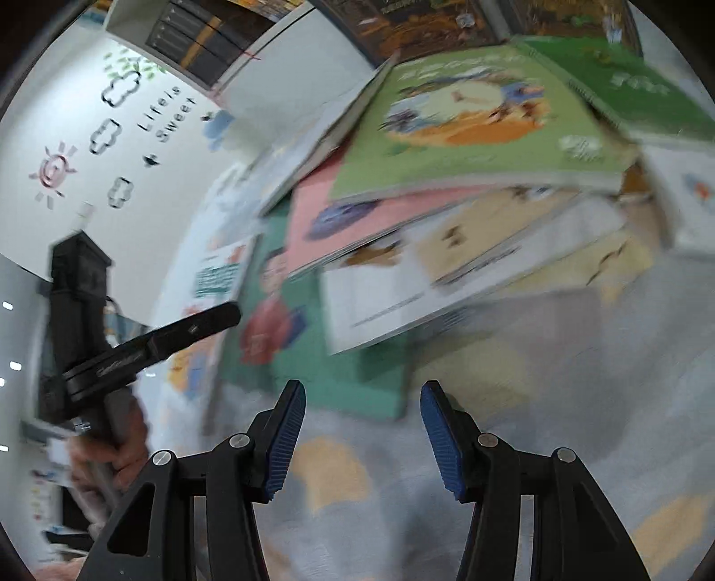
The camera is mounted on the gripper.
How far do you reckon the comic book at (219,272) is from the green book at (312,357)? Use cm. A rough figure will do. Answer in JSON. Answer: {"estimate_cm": 20}
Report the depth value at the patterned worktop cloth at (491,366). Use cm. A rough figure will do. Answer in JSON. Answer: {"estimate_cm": 10}
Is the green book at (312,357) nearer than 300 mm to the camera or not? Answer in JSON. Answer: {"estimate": true}
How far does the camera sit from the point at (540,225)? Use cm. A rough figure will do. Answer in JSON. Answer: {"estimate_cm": 9}
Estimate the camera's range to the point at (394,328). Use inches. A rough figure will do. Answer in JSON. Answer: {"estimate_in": 5}
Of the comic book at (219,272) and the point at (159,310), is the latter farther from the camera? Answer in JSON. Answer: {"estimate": true}
